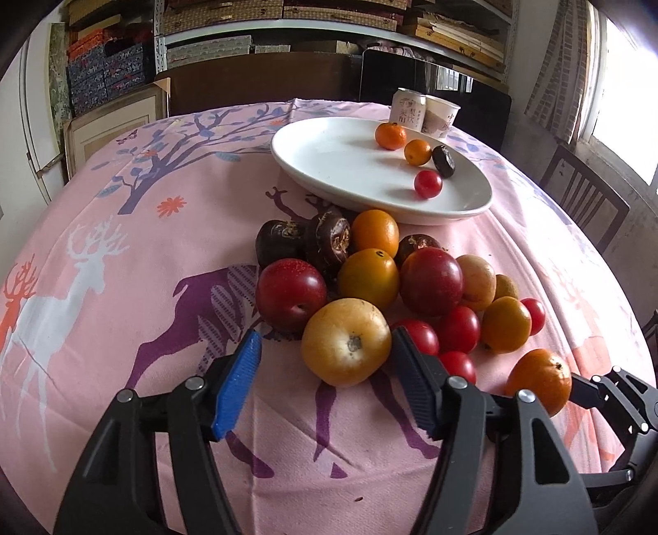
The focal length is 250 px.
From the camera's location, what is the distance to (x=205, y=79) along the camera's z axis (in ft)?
2.545

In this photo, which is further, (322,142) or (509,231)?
(322,142)

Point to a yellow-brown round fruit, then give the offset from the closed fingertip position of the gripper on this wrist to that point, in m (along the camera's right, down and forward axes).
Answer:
[345,341], offset (0.009, -0.004, -0.024)

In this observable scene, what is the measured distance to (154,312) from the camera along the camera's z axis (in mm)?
138

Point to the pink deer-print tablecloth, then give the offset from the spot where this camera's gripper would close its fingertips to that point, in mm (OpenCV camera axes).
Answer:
[123, 289], offset (-151, -22, 15)

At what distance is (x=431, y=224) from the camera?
193 mm

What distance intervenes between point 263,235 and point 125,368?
12.7 centimetres

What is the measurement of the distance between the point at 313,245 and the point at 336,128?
10.27 inches

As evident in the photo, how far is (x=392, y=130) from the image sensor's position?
0.985ft

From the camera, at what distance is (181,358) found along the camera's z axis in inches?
4.80

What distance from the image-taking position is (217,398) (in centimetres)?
6.7

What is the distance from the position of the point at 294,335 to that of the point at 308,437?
5.9 centimetres

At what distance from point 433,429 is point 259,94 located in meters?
1.215

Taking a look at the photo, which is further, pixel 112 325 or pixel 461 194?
pixel 461 194

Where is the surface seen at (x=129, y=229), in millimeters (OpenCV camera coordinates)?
(-187, -40, 186)

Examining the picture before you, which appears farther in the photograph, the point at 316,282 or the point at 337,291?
the point at 337,291

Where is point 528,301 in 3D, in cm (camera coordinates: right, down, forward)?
(15.1, 2.2, 14.3)

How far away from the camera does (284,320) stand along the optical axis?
0.416ft

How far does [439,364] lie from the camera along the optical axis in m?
0.083
